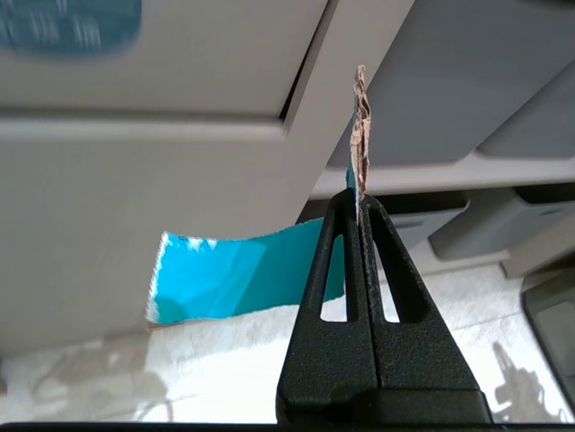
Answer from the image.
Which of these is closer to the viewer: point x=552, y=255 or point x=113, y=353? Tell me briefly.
Point x=113, y=353.
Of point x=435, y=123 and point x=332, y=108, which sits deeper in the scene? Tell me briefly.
Point x=435, y=123 is more distant.
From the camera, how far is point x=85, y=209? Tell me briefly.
I'd estimate 36.5 centimetres.
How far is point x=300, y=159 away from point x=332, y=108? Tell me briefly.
Roughly 6.9 centimetres.
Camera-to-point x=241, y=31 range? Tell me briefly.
Somewhere near 24.6 centimetres.
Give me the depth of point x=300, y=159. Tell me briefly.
Roughly 37.1 centimetres from the viewpoint.
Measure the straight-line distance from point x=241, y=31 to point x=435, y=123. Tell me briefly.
My estimate is 26.6 centimetres.
